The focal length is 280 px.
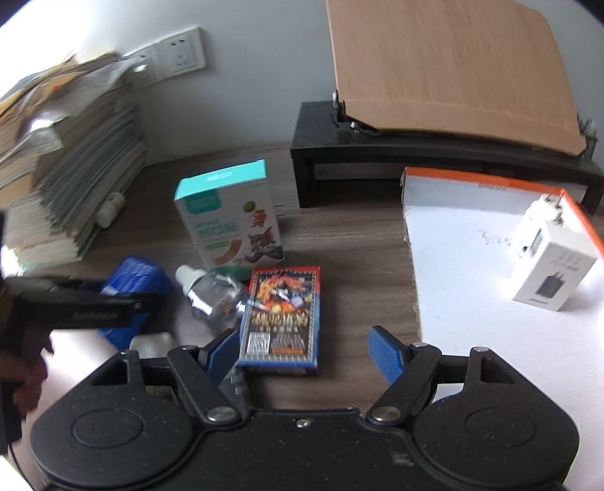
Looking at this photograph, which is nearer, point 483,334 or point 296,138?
point 483,334

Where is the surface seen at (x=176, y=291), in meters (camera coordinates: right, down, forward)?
(-0.126, 0.025, 0.263)

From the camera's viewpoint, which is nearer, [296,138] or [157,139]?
[296,138]

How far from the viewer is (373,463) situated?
0.042m

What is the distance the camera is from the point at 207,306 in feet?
0.694

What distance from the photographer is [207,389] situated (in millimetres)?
66

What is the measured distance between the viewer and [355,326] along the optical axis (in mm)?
217

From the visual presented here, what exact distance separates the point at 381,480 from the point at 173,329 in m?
0.235

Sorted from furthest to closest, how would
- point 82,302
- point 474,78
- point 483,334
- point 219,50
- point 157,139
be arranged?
point 157,139 > point 219,50 > point 474,78 > point 483,334 > point 82,302

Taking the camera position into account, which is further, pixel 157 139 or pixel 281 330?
pixel 157 139

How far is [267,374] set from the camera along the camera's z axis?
0.647 feet

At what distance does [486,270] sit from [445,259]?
0.147 ft

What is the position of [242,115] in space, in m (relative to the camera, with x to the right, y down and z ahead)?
(-0.108, -0.274, 0.452)

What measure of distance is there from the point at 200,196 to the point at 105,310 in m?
0.105

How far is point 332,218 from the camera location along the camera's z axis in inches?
12.26

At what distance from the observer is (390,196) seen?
329 mm

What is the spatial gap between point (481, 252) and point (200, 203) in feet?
0.871

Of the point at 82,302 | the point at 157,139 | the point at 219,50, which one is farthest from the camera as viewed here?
the point at 157,139

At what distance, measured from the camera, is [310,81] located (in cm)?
39.7

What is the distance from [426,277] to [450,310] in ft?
0.130

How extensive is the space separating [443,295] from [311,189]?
193mm

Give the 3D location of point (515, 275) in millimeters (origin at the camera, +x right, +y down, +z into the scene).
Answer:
(199, 8, 208)

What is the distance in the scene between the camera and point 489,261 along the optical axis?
0.237 metres
